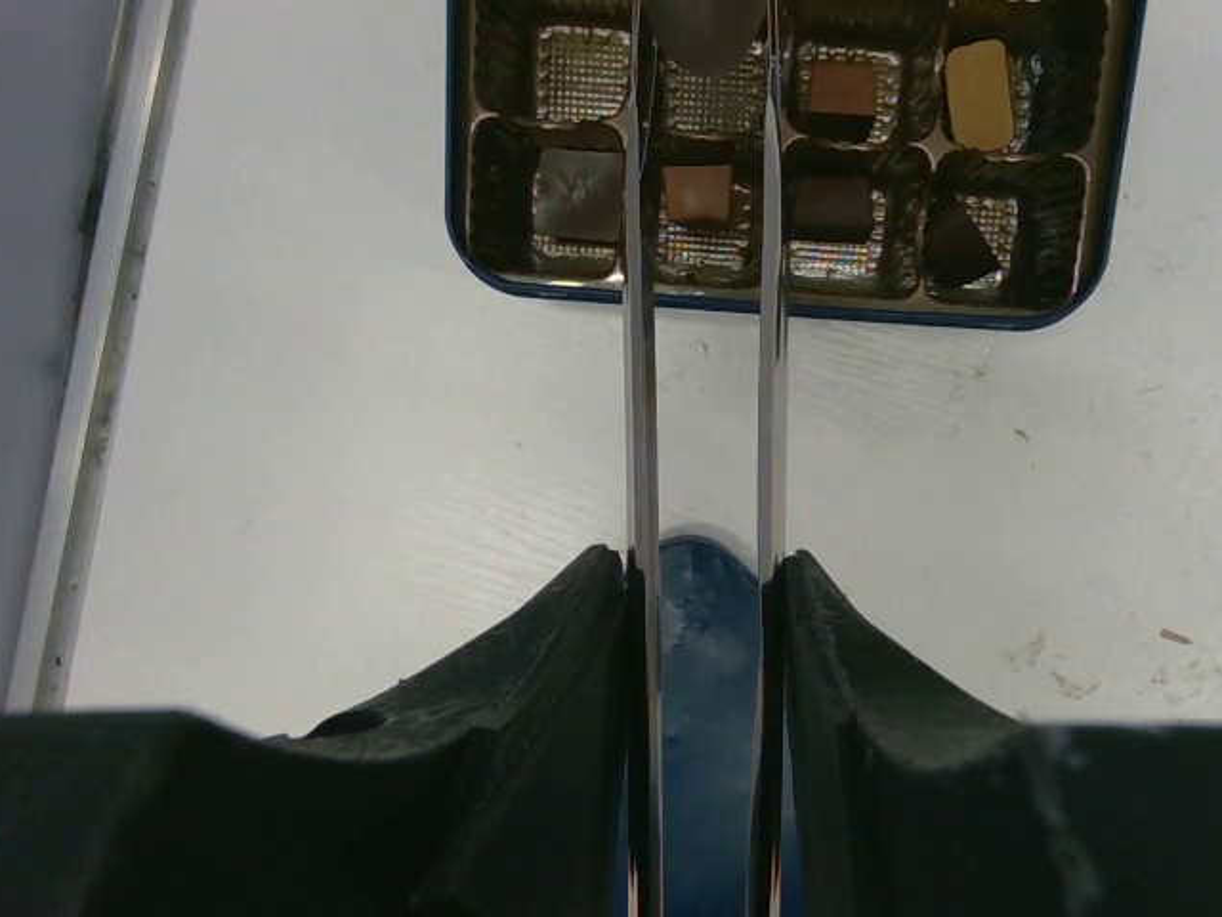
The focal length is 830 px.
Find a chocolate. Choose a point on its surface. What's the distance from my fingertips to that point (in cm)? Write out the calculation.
Where the fingertips would meet: at (702, 562), depth ~ 14.9 cm
Chocolate: at (581, 172), depth ~ 25.3 cm
Forward = object depth - fingertip depth = 25.3 - 14.9 = 10.4 cm
Right of the fingertips ~ -4.1 cm
Down from the fingertips ~ -10.8 cm
Straight-line distance = sqrt(forward**2 + right**2 + down**2) = sqrt(10.4**2 + (-4.1)**2 + (-10.8)**2) = 15.5 cm
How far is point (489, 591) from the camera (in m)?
0.305
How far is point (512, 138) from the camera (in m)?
0.239
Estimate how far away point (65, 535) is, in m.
0.311
